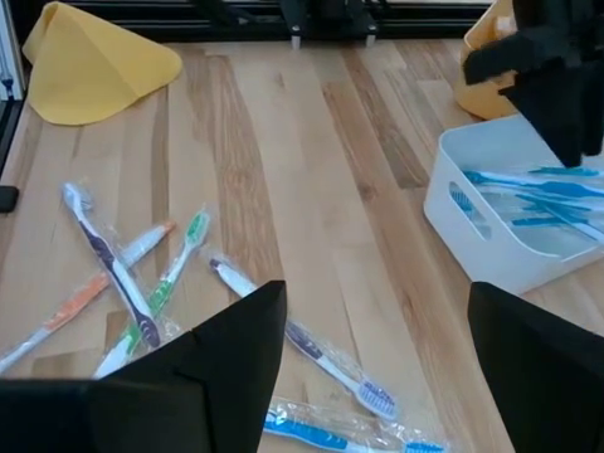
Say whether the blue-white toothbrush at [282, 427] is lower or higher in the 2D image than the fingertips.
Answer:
In the 2D image, the blue-white toothbrush at [282, 427] appears lower than the fingertips.
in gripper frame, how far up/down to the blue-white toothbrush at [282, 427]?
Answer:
It's 15.9 cm down.
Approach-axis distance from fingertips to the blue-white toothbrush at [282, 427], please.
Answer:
10.7 cm from the fingertips.
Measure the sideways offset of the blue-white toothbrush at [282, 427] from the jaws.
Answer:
My estimate is 4.8 cm to the left.
